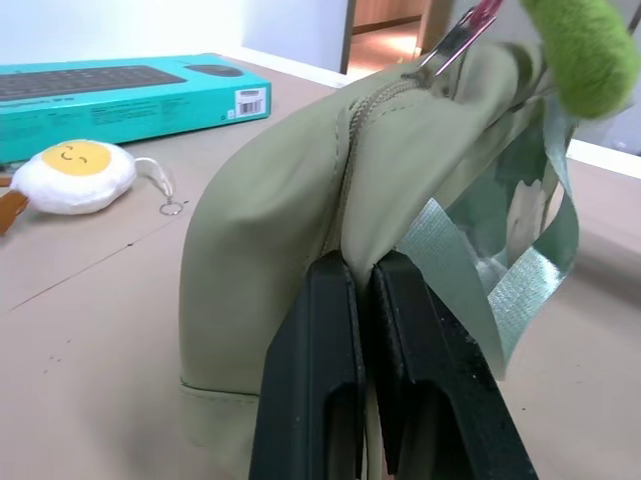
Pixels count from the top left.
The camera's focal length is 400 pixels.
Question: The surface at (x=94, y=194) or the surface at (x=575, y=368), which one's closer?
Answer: surface at (x=575, y=368)

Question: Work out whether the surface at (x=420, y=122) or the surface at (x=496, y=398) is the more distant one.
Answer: surface at (x=420, y=122)

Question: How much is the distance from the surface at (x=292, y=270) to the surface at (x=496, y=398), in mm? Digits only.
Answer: 58

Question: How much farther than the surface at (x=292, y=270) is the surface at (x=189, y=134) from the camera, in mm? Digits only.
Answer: 343

